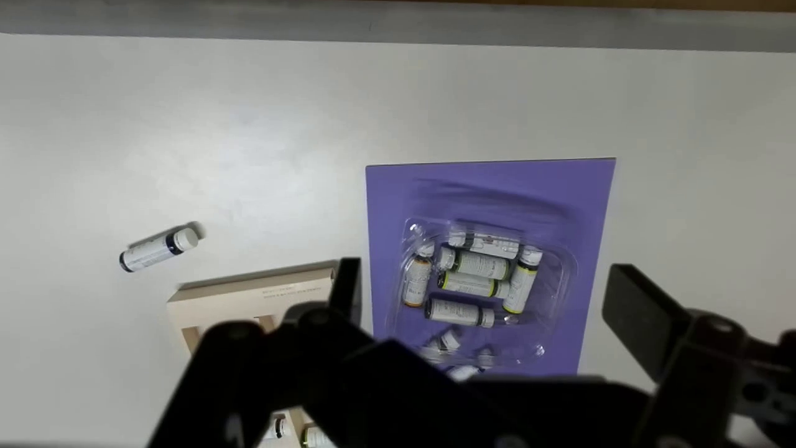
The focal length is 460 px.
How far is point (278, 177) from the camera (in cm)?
46.3
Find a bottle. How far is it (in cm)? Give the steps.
Location: (166, 246)
Edge pixels: (120, 264), (196, 234)
Apparent size = sqrt((196 - 120)^2 + (264 - 234)^2) = 82 px
True size: about 8.6 cm
Distance = focal length * true size / apparent size = 460 * 8.6 / 82 = 48.2 cm
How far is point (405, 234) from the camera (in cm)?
49.6
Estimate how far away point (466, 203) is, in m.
0.485
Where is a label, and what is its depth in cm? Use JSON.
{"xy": [418, 271], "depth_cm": 48.7}
